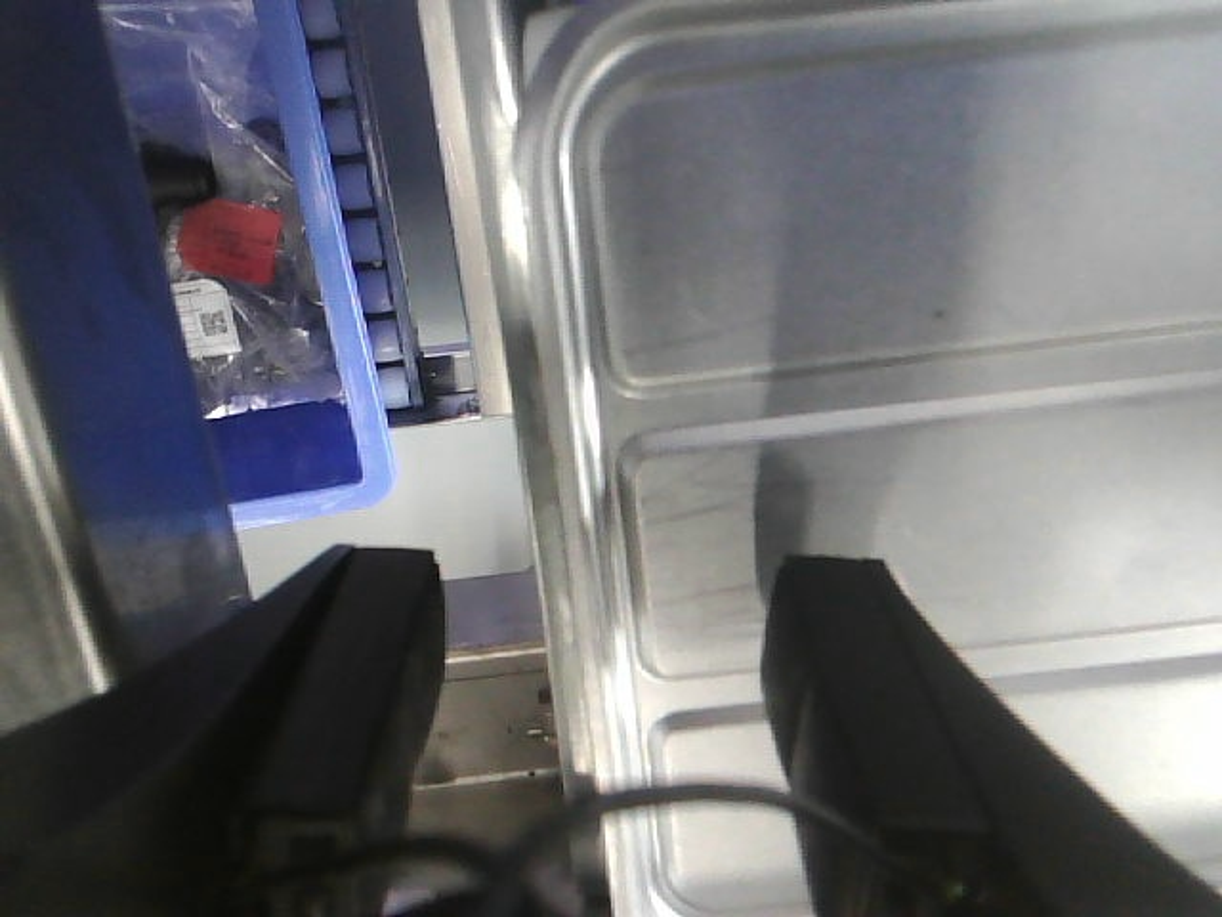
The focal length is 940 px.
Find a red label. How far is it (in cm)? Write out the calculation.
Location: (239, 253)
Opposite edges: (222, 275), (236, 204)
Apparent span = sqrt((236 - 222)**2 + (275 - 204)**2) = 72 px
Actual span ~ 5.1 cm
Depth = focal length * actual span / apparent span = 940 * 5.1 / 72 = 66.6 cm
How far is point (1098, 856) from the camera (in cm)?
7.0
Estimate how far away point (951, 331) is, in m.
0.117
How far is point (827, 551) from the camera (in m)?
0.126
